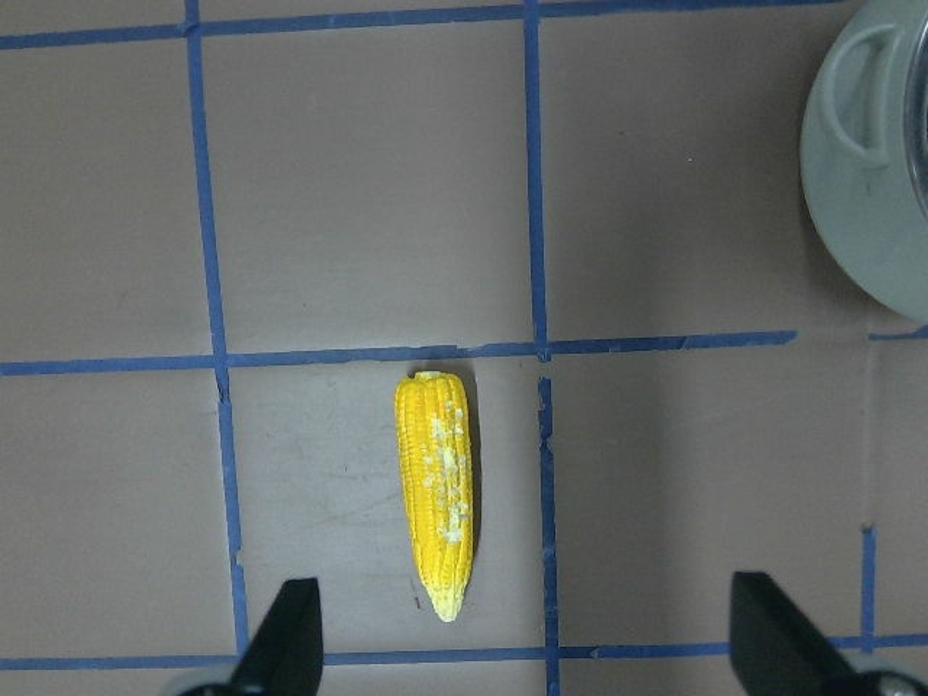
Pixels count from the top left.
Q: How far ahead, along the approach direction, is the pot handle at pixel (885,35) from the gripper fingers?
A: 221 mm from the fingertips.
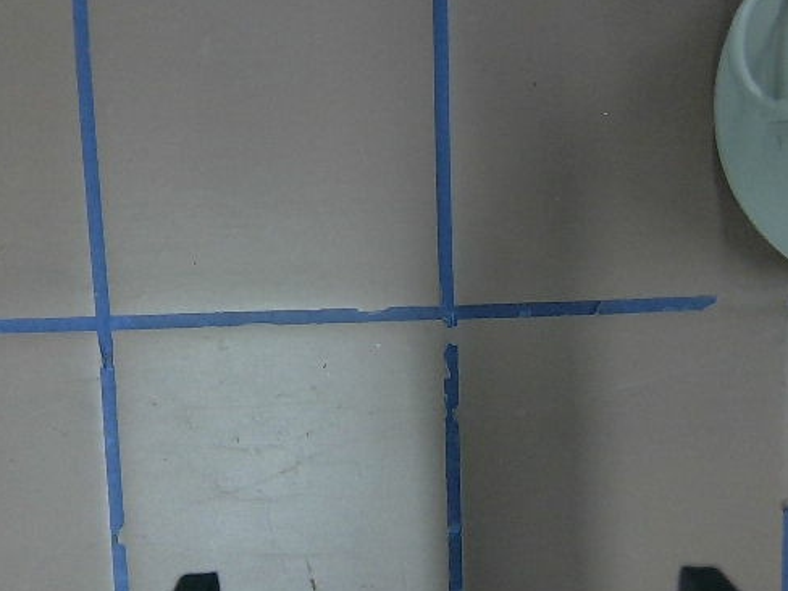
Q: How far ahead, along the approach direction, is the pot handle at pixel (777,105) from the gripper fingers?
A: 248 mm from the fingertips.
